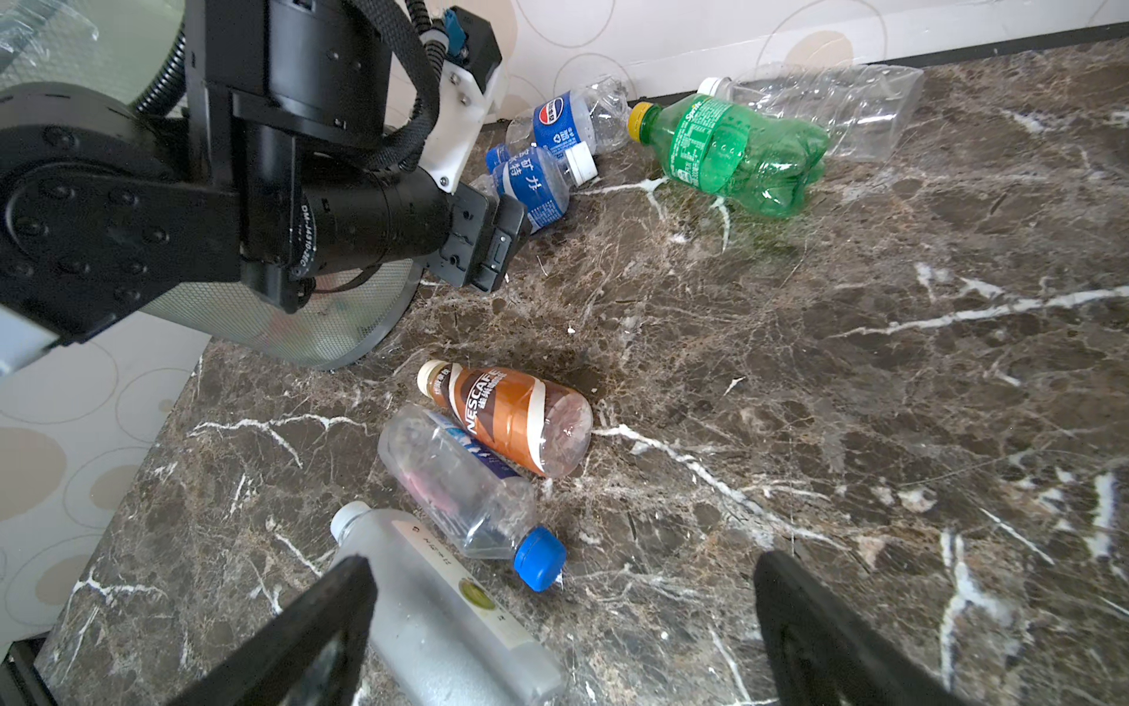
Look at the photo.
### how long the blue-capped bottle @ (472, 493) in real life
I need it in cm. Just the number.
16.4

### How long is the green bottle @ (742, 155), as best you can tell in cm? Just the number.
15.9

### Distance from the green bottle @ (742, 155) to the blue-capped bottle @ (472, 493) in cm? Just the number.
28.8

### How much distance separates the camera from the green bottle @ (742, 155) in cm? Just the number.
28.1

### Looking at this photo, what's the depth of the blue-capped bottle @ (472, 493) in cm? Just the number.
25.9

